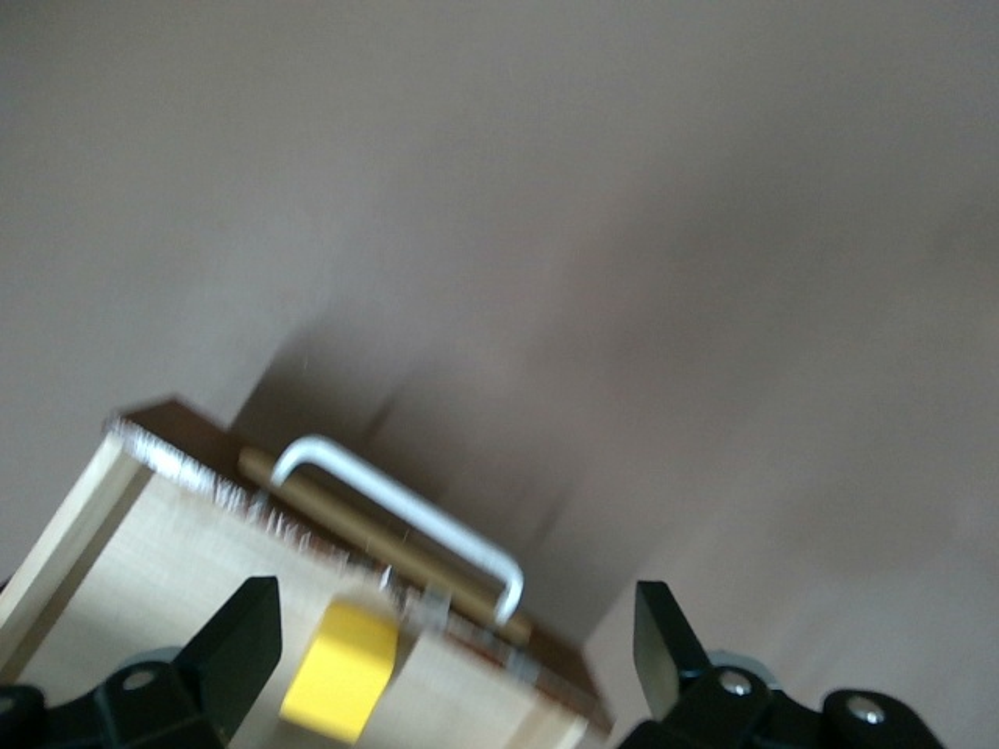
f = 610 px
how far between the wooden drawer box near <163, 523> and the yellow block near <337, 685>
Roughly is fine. About 15 cm
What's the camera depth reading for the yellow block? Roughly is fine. About 36 cm
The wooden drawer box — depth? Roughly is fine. About 38 cm
